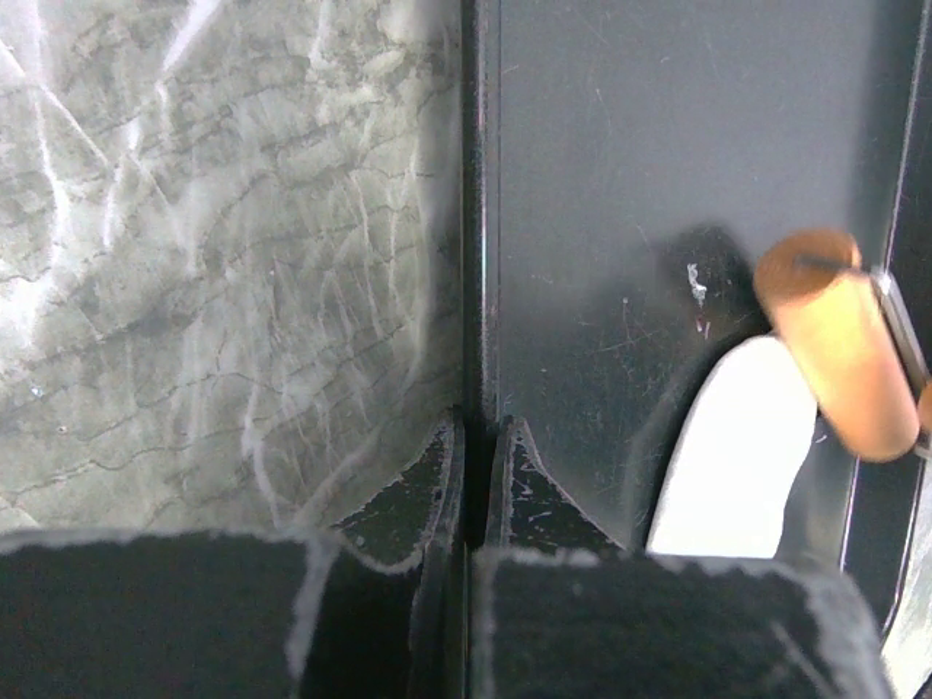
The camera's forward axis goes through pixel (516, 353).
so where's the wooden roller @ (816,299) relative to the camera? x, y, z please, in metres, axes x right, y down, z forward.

(0.088, -0.016, 0.185)

